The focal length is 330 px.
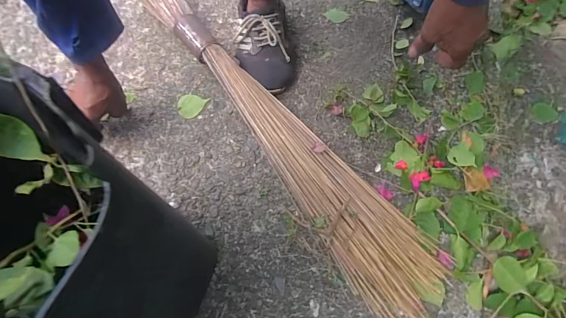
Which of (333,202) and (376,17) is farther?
(376,17)

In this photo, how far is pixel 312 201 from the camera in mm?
526

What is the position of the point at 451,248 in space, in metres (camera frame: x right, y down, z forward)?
(0.269, 0.143, 0.520)

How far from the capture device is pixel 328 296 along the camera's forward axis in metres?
0.502

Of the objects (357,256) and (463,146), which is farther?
(463,146)

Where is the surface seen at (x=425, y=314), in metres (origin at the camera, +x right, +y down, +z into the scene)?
(0.206, 0.225, 0.476)

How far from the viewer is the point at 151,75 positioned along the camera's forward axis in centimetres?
65.7

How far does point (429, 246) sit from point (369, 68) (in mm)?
363

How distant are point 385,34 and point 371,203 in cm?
38.4

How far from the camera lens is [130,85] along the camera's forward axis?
2.108 feet

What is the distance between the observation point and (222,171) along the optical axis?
0.579 meters

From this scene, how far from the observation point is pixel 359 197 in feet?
1.736

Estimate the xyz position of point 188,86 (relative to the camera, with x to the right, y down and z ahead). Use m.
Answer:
(-0.185, -0.143, 0.646)

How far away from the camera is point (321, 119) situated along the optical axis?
619mm

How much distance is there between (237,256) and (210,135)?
0.223m

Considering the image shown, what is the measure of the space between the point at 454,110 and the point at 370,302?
0.388m

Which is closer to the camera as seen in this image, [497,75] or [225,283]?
[225,283]

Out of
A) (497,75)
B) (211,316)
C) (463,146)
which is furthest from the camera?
(497,75)

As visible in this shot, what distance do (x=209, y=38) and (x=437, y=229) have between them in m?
0.534

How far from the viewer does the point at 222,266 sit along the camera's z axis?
0.519 metres

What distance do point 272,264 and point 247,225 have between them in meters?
0.074

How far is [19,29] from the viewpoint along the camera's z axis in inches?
27.78

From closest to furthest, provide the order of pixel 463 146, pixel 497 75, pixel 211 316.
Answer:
pixel 211 316 → pixel 463 146 → pixel 497 75
